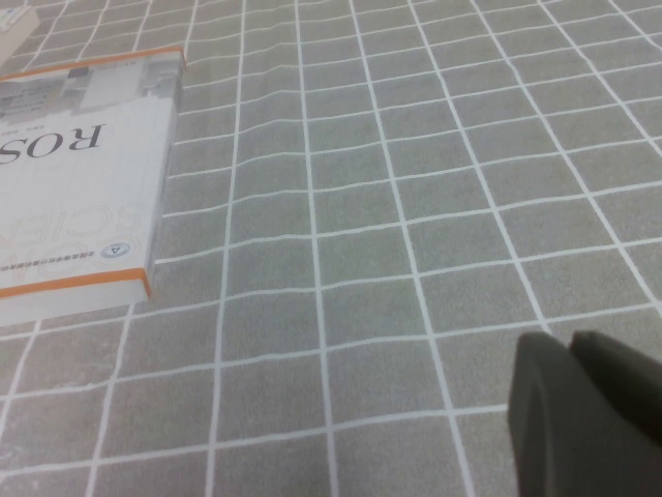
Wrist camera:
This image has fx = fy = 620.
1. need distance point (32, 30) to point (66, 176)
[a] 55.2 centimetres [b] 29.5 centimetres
b
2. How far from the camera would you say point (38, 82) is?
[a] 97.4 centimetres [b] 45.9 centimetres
b
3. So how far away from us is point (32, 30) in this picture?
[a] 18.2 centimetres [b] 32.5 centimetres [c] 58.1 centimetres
c
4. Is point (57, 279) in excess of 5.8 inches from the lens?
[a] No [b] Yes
b
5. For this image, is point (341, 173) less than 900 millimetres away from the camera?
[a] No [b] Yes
b
